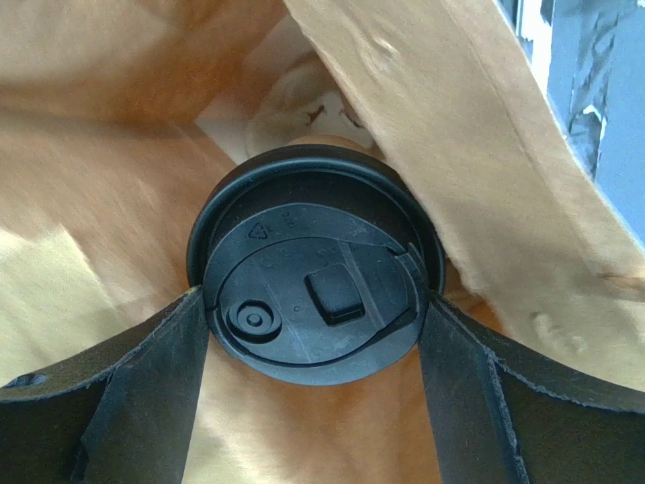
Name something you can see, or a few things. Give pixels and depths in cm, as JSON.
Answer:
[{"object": "takeout coffee", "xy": [316, 277], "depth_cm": 12.9}]

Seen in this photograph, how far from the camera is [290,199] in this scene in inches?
4.75

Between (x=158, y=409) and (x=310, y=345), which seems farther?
(x=310, y=345)

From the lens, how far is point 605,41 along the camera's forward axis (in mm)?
315

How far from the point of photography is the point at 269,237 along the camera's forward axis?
0.124 meters

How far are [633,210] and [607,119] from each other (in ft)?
0.242

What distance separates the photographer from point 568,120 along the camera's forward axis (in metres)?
0.333

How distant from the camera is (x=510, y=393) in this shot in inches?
3.03

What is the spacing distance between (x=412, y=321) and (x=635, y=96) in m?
0.304

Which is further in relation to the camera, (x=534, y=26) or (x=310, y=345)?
(x=534, y=26)

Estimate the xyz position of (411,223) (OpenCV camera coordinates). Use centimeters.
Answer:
(2.7, -0.6, 13.2)

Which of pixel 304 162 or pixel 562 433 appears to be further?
pixel 304 162

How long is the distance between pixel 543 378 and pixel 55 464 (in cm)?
7.8

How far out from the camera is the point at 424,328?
136mm

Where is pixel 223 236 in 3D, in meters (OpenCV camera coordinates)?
(-0.028, -0.001, 0.125)

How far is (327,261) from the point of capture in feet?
0.414

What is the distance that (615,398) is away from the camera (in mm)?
63

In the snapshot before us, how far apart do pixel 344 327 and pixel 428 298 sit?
0.027 m
